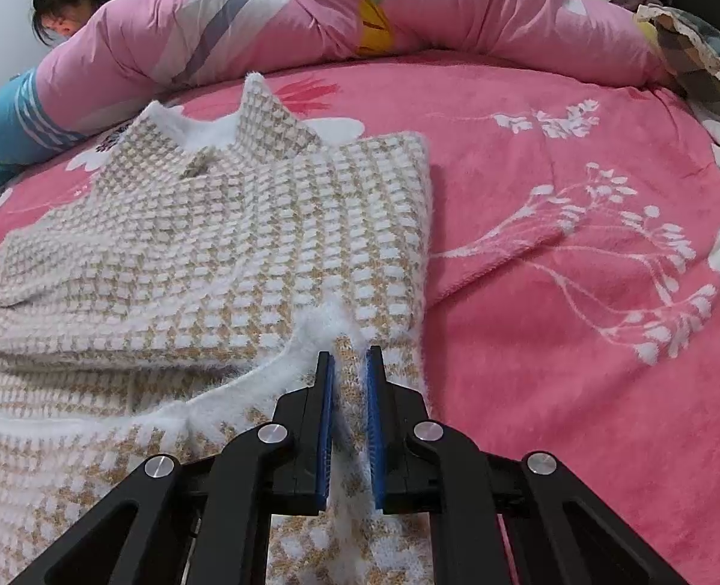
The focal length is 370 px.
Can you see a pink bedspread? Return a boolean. True
